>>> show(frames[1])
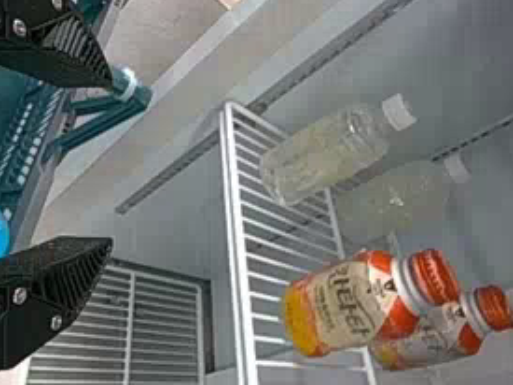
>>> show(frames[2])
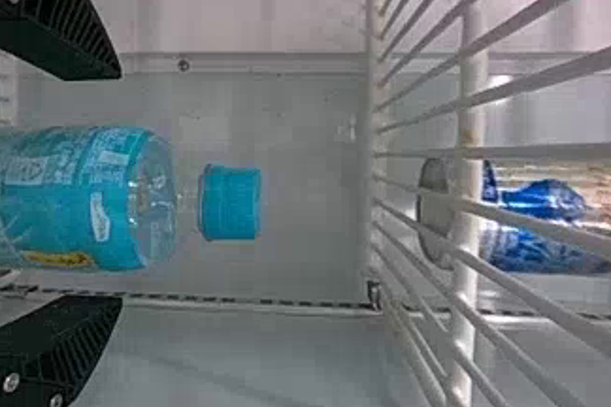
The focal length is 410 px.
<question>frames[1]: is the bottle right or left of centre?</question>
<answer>right</answer>
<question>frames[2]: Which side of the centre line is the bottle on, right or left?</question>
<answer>left</answer>
